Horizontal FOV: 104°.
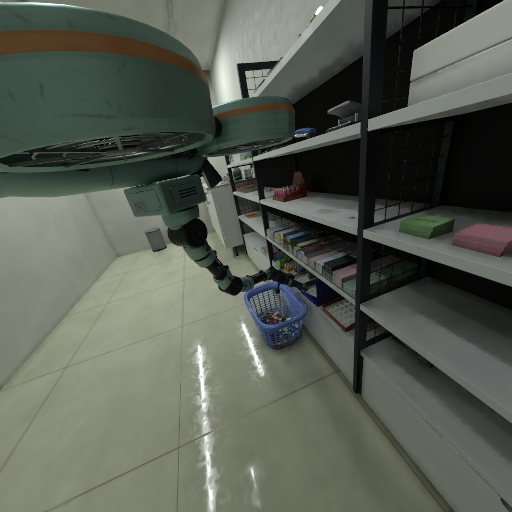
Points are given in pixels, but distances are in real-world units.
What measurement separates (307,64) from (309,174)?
0.623 meters

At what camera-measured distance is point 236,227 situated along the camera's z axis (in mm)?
2463

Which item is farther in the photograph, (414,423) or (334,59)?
(334,59)

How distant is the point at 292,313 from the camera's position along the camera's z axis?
54.88 inches

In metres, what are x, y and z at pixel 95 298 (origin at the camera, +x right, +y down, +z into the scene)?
(-1.814, 0.480, 2.263)

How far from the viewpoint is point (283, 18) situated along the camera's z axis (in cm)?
117.2

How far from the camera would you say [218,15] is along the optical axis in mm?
2023

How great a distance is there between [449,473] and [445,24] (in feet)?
4.088

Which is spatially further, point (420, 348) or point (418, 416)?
point (418, 416)

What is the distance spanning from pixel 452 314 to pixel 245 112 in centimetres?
78.8

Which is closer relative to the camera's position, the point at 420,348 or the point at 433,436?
the point at 420,348

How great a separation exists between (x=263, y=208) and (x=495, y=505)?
4.777 feet

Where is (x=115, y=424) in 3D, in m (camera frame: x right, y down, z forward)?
(-0.697, 0.836, 0.994)

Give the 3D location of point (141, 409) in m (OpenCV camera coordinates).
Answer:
(-0.593, 0.796, 1.038)

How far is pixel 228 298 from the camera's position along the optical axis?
1.797 meters

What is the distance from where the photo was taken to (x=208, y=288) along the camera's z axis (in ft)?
6.618

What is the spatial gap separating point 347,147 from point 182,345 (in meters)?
1.547

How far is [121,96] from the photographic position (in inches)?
5.92

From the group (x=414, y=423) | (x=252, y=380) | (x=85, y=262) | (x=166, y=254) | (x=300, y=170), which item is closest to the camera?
(x=414, y=423)

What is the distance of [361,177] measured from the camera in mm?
550

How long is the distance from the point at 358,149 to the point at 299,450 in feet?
4.226

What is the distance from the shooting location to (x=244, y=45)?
1732 millimetres

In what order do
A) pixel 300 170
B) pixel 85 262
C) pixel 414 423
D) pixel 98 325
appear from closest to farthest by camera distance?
pixel 414 423
pixel 300 170
pixel 98 325
pixel 85 262
